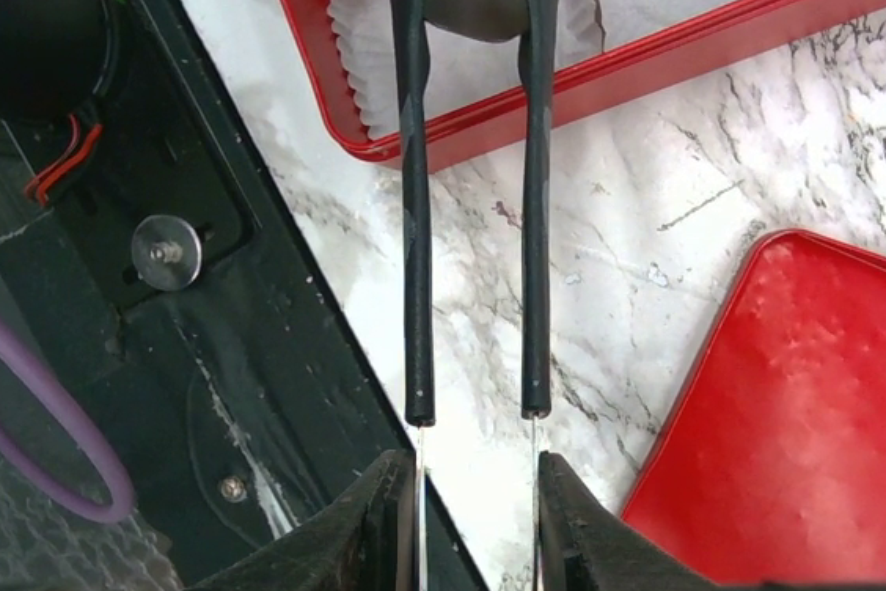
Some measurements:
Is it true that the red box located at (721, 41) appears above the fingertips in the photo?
yes
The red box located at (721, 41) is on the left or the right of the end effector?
right
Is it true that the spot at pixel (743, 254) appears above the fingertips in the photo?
yes
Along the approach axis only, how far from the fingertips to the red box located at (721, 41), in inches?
~4.6 in
